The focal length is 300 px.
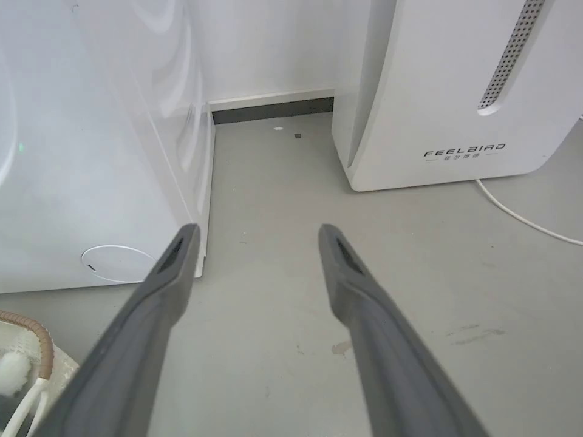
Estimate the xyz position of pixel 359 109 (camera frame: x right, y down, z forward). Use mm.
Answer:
(113, -186, 526)

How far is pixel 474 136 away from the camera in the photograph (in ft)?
1.791

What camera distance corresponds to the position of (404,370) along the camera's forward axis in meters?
0.068

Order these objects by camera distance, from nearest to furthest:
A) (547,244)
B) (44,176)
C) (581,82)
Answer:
(44,176) → (581,82) → (547,244)

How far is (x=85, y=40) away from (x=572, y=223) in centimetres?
77.8

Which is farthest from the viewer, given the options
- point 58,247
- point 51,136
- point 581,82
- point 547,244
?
point 547,244

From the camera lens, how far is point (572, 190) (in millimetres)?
636

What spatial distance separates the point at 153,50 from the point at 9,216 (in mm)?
275

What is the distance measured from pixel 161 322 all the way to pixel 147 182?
28.3 centimetres

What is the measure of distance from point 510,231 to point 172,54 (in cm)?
65.5

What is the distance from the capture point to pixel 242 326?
1.535ft

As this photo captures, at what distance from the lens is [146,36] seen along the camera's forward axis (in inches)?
12.81

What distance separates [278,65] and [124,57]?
1.836 ft

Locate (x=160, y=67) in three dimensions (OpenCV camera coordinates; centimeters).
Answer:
(-17.1, -19.7, 36.8)

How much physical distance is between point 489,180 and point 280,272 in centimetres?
47.8

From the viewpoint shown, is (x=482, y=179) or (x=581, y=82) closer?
(x=581, y=82)

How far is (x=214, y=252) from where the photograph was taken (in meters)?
0.560

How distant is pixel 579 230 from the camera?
0.575 meters

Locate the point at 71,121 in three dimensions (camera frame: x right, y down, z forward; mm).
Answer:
(-200, -90, 248)

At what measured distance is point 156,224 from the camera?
372 millimetres

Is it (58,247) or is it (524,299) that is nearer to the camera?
(58,247)

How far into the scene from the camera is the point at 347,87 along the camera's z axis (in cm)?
56.8

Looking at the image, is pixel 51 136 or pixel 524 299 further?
pixel 524 299
